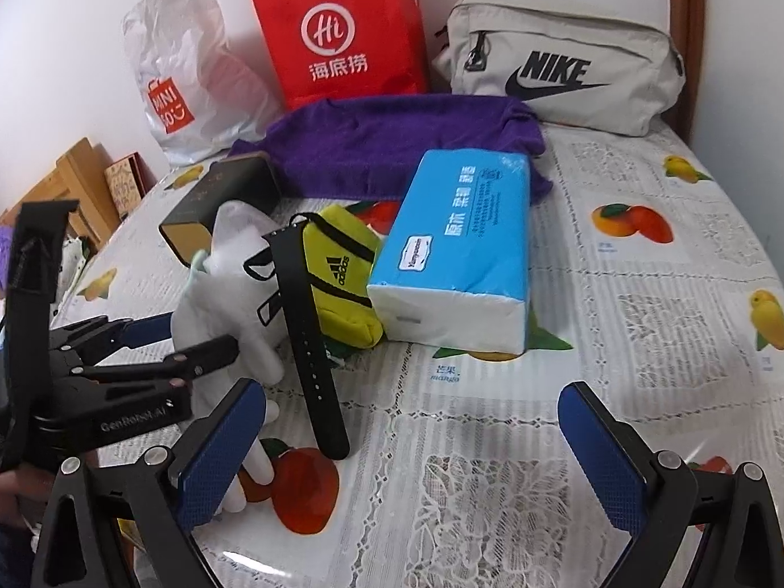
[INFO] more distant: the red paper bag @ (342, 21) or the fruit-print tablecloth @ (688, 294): the red paper bag
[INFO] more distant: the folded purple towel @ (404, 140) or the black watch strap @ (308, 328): the folded purple towel
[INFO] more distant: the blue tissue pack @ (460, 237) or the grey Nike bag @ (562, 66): the grey Nike bag
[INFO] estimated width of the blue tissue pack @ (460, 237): 8.5 cm
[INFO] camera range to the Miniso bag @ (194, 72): 37.7 cm
